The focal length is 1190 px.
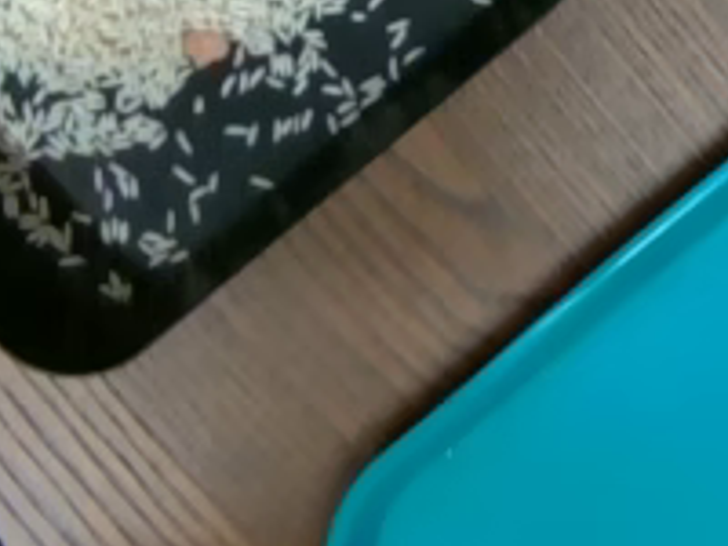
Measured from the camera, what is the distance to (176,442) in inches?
14.48

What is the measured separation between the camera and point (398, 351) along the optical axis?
35.8 cm

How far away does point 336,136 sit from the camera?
13.46 inches

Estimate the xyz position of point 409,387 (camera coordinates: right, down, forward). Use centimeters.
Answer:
(1.4, 3.3, 36.0)

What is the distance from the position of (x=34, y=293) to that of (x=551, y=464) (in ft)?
0.512

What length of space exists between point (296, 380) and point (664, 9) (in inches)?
6.02

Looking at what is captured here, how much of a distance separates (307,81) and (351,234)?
4.6 centimetres

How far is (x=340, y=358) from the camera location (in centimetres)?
35.9

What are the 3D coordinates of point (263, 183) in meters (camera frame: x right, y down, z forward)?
(-0.028, -0.026, 0.346)

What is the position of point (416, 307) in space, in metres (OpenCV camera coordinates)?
(0.016, 0.010, 0.355)

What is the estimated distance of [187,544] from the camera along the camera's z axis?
1.229 ft

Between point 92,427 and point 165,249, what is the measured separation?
0.058 m

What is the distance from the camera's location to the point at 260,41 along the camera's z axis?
33.6cm

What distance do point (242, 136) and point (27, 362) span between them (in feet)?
0.268

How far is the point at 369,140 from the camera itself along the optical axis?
339mm

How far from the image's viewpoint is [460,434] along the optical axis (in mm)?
358

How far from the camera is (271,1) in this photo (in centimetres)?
33.3

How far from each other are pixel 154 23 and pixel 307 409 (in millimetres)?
120
